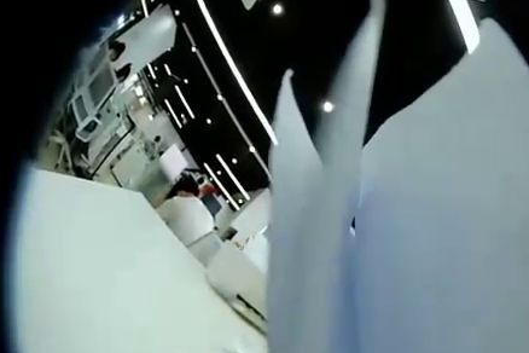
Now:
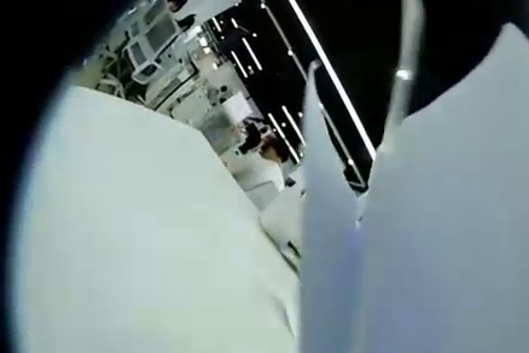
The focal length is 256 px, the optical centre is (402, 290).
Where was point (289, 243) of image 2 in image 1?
[237, 296]
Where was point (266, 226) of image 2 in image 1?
[213, 281]
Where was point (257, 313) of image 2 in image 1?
out of view
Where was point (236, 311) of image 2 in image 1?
out of view
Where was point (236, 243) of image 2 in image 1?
[187, 303]
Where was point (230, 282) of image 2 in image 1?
[187, 340]
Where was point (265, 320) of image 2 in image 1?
out of view
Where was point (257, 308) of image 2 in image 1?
out of view
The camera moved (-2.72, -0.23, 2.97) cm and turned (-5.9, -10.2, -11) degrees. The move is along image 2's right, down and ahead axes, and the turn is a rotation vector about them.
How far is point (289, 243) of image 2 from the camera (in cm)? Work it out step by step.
In image 1: (237, 296)
Lens distortion: too large to triangulate
Depth by eye ≈ 73.5 cm
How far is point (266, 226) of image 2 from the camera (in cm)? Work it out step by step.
In image 1: (213, 281)
Lens distortion: too large to triangulate
Depth by eye ≈ 65.0 cm
